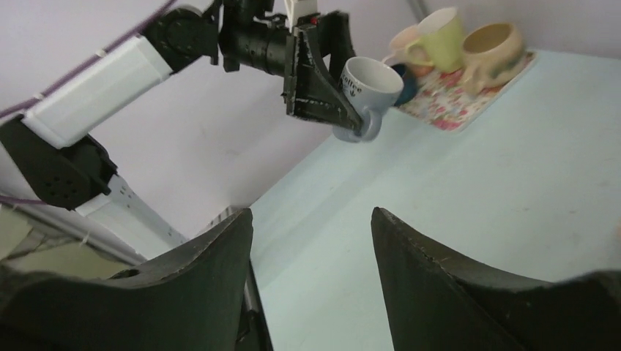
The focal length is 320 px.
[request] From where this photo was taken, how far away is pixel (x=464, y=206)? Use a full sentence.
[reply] The camera sees pixel (x=464, y=206) at a depth of 0.471 m.
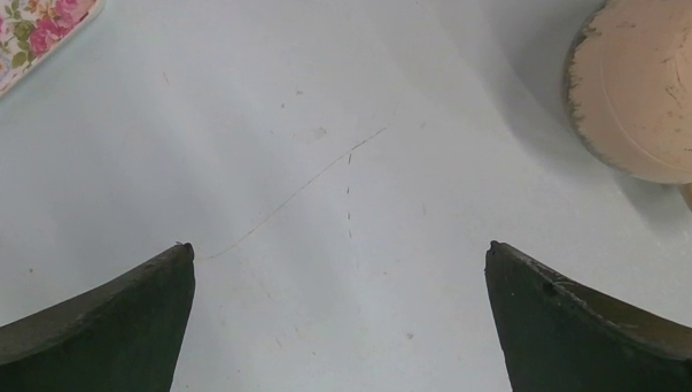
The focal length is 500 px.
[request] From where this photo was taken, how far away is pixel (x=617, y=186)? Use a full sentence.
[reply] The camera sees pixel (x=617, y=186) at a depth of 0.278 m.
